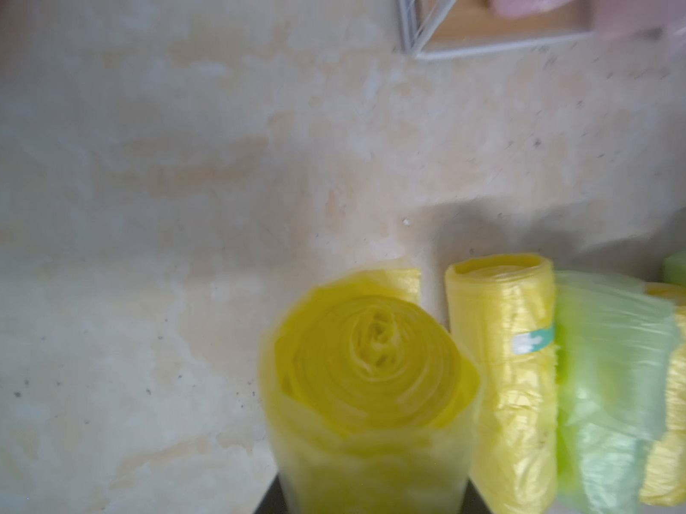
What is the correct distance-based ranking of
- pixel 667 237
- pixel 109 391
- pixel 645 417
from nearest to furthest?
pixel 645 417
pixel 109 391
pixel 667 237

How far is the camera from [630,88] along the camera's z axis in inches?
6.52

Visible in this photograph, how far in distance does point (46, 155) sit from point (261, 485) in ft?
0.53

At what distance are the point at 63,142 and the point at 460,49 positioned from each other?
187 millimetres

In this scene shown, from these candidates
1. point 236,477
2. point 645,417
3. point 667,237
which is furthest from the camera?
point 667,237

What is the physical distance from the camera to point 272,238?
156 mm

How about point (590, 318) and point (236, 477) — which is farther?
point (590, 318)

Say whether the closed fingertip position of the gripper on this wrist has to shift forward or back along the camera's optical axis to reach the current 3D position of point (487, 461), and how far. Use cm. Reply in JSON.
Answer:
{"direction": "back", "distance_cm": 2.1}

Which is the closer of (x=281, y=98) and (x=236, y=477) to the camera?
(x=236, y=477)

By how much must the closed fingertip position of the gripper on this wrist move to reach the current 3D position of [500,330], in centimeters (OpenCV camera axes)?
(6.7, -2.3, 3.6)

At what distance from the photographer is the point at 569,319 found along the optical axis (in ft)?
0.44

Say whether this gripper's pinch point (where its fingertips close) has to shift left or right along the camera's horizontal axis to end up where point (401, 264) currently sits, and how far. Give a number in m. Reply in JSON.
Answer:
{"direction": "right", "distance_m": 0.028}

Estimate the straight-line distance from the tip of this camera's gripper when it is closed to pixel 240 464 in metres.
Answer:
0.12

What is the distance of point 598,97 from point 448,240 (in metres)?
0.12

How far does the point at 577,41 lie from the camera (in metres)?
0.16

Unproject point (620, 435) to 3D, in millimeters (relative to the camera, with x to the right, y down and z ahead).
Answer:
(134, 80, 125)

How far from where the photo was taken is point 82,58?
137mm

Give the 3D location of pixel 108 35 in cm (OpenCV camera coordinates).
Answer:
(-10.0, -8.9, 13.6)

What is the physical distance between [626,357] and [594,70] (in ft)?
0.49

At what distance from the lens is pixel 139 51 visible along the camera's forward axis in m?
0.14

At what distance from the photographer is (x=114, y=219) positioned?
0.480 feet

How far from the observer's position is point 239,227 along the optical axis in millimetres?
153

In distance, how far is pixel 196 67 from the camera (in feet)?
0.46

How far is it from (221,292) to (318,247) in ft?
0.18

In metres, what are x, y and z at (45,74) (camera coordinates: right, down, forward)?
(-0.125, -0.072, 0.136)

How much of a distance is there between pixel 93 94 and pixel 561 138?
24.0 cm

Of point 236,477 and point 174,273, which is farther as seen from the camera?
point 174,273
